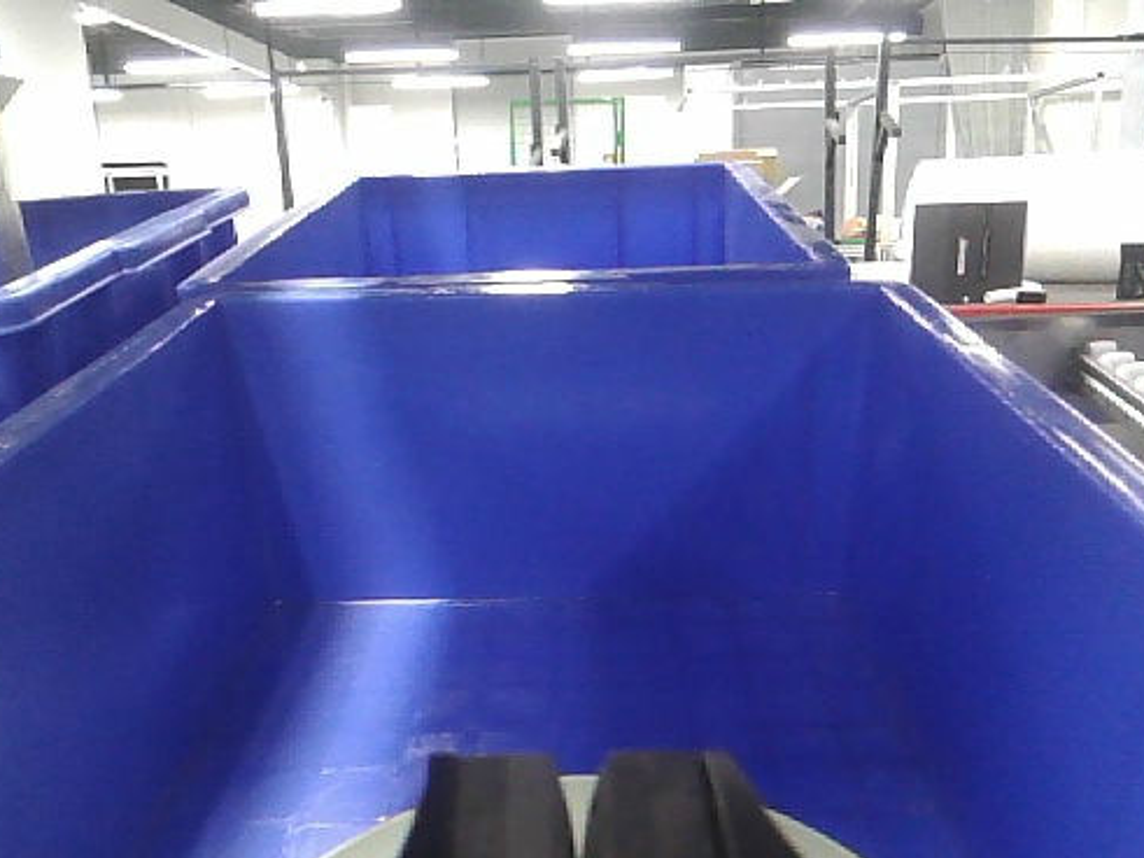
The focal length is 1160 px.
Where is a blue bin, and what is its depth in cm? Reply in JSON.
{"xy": [618, 222], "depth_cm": 98.2}
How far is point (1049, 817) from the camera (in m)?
0.351
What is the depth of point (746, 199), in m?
0.839
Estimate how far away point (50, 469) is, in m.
0.381
